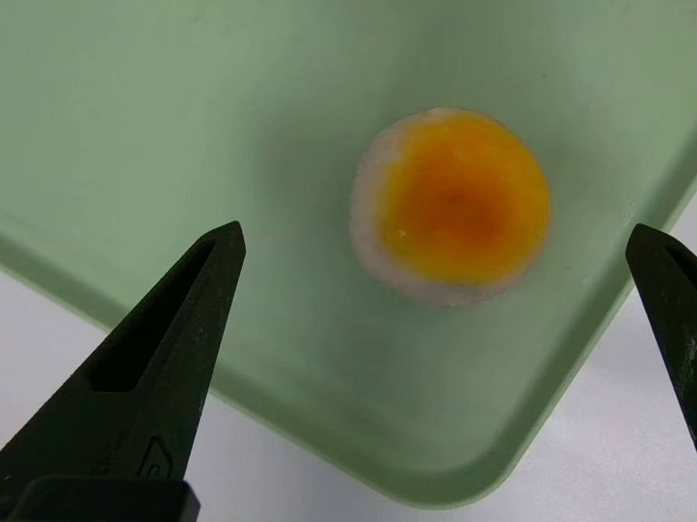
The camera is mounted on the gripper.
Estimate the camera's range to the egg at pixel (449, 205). 15.4 cm.
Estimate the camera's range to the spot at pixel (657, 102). 16.8 cm.
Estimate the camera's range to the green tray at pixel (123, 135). 20.6 cm.
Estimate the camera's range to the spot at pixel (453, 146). 15.2 cm.
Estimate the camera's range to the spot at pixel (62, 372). 22.6 cm.
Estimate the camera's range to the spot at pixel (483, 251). 15.4 cm.
